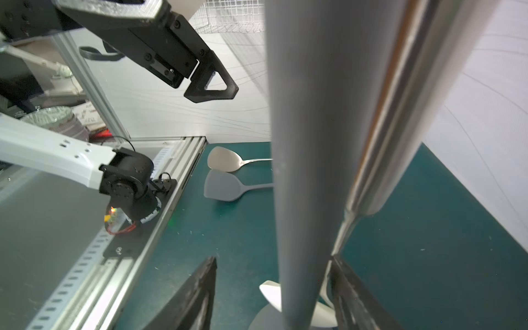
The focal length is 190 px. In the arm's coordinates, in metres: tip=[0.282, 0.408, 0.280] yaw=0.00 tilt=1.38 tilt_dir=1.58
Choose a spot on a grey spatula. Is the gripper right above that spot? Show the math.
Grey spatula: at (224, 188)
Where the gripper would land: (271, 266)
Error right in the image ≈ -0.123 m
Error up in the image ≈ 0.295 m
Image right, in the arm's axes = (cos(yaw), sin(yaw)) = (cos(0.00), sin(0.00)) = (1.000, 0.000)
Image up, in the arm's axes = (-sin(yaw), cos(yaw)) = (0.000, 1.000)
Move = error right × image right + error up × image up = -0.123 × (1.000, 0.000) + 0.295 × (0.000, 1.000) = (-0.123, 0.295) m
Goal = tip + move = (0.282, 0.408) + (-0.123, 0.295) = (0.159, 0.703) m
Length of the move = √((-0.123)² + 0.295²) = 0.320 m
Lined up (within 0.02 m)? 0.320 ≥ 0.02, so no
